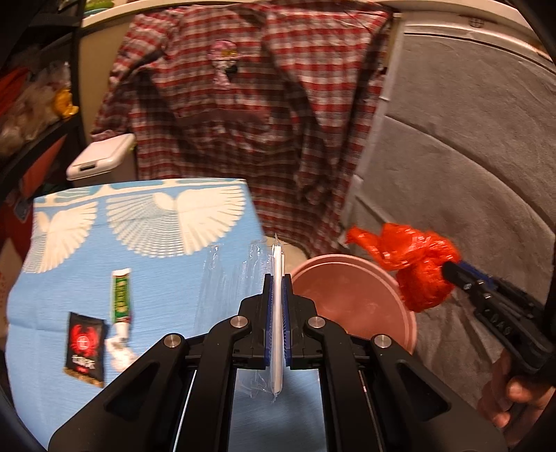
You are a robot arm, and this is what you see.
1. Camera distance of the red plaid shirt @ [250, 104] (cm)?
50.2cm
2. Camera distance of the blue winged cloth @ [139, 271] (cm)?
25.0cm
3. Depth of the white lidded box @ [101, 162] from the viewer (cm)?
39.9cm
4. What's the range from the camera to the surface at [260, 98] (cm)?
49.0cm
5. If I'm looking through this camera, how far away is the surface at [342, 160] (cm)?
49.2cm
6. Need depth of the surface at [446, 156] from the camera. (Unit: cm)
24.5cm
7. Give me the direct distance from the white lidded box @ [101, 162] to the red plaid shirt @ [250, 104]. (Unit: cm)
43.4cm
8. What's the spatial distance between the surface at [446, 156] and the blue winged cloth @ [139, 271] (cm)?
48.8cm
